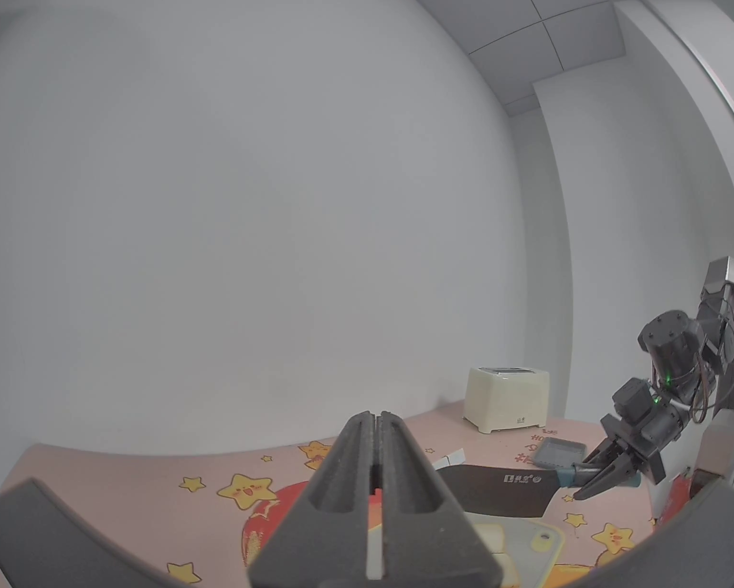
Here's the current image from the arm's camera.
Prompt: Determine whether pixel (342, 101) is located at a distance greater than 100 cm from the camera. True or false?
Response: false

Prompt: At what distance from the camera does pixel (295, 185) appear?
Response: ~49.5 cm

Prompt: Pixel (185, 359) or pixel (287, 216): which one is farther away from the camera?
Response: pixel (287, 216)

